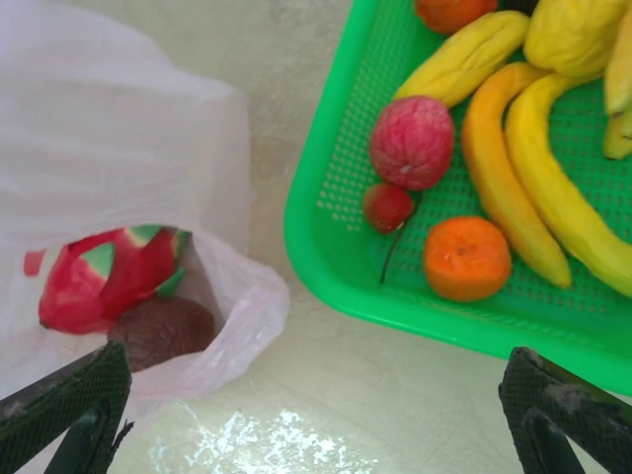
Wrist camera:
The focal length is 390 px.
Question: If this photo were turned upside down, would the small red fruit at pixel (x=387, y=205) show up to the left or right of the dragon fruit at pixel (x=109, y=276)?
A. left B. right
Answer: A

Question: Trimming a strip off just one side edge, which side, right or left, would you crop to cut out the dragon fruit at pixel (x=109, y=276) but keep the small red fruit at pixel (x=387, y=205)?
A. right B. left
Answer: B

